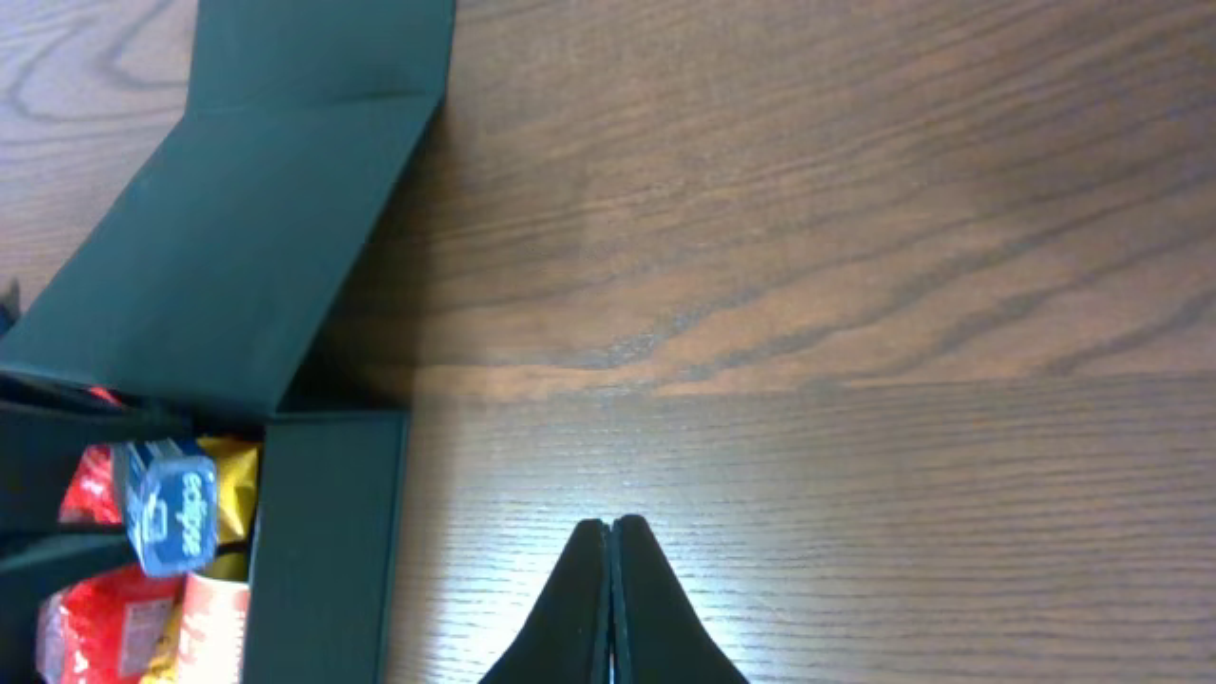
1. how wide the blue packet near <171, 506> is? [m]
0.033 m
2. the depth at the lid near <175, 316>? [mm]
263 mm
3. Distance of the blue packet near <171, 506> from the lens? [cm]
21.0 cm
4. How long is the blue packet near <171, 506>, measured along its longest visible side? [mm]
46 mm
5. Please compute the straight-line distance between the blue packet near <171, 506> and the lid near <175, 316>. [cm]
9.3 cm
